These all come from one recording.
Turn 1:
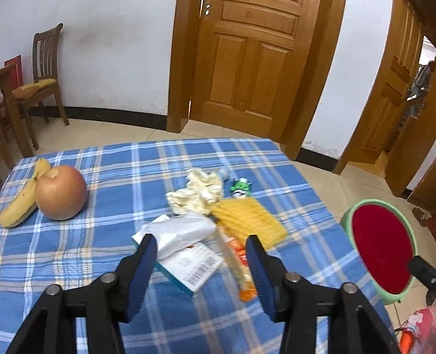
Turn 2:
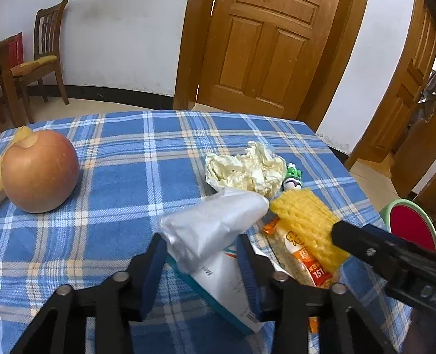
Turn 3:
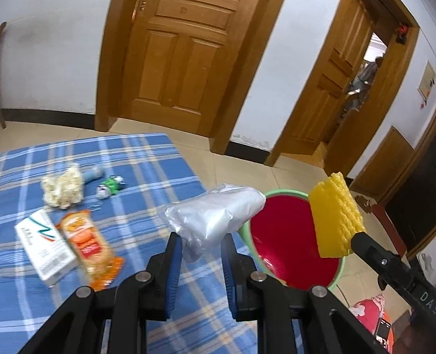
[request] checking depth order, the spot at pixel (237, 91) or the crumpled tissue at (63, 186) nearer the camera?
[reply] Of the spot at pixel (237, 91) and the crumpled tissue at (63, 186), nearest the camera position is the crumpled tissue at (63, 186).
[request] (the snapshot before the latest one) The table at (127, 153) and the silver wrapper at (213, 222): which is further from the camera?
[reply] Depth comparison of the table at (127, 153) and the silver wrapper at (213, 222): the farther is the table.
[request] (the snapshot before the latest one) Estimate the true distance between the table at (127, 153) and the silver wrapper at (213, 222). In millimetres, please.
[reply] The direct distance between the table at (127, 153) and the silver wrapper at (213, 222) works out to 137 mm.
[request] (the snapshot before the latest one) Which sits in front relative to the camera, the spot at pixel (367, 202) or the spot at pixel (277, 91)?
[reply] Between the spot at pixel (277, 91) and the spot at pixel (367, 202), the nearer to the camera turns out to be the spot at pixel (367, 202).
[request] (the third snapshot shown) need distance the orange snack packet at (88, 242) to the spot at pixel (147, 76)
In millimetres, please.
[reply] The Euclidean distance from the orange snack packet at (88, 242) to the spot at pixel (147, 76) measures 1425 mm.
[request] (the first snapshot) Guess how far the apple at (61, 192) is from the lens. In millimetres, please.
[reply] The distance from the camera to the apple at (61, 192) is 178 mm.
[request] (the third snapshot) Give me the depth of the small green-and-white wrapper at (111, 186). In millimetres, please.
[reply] Along the camera's viewing axis, the small green-and-white wrapper at (111, 186) is 254 mm out.
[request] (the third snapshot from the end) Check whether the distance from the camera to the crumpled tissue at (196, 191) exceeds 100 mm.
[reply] Yep
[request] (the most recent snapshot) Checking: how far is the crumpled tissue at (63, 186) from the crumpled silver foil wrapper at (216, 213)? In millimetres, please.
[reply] The Euclidean distance from the crumpled tissue at (63, 186) to the crumpled silver foil wrapper at (216, 213) measures 206 mm.
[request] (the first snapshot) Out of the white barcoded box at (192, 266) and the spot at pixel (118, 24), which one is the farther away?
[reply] Of the white barcoded box at (192, 266) and the spot at pixel (118, 24), the more remote from the camera is the spot at pixel (118, 24).
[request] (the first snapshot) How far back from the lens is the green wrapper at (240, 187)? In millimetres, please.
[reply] The distance from the camera to the green wrapper at (240, 187) is 286 mm.
